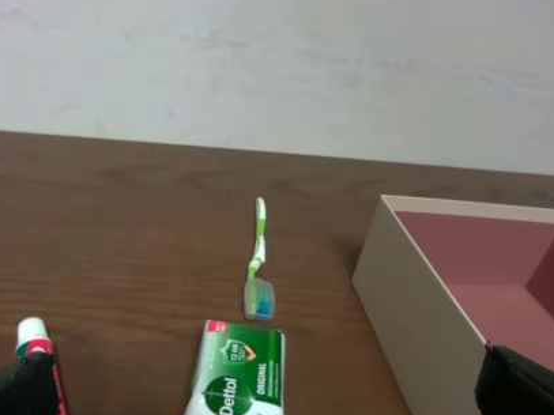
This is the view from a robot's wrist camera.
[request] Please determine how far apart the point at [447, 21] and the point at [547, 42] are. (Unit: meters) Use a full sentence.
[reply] The Euclidean distance from the point at [447, 21] to the point at [547, 42] measures 0.163 m.
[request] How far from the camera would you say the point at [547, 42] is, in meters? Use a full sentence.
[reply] The z-distance from the camera to the point at [547, 42] is 0.631 m.
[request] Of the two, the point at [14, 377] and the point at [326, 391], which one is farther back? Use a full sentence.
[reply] As for the point at [14, 377] and the point at [326, 391], the farther away is the point at [326, 391].
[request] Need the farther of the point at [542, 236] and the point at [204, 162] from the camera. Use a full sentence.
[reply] When the point at [542, 236] and the point at [204, 162] are compared by camera distance, the farther is the point at [204, 162].
